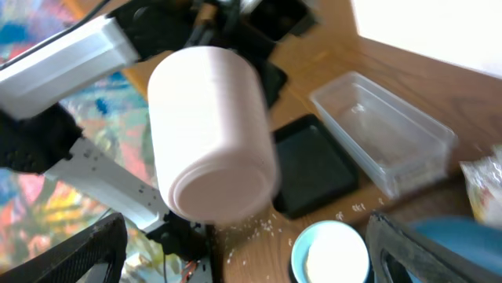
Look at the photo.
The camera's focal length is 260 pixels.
(1) How big is the gap between the gripper tips and the light-blue cup at <332, 229>?
Solution: about 15.1in
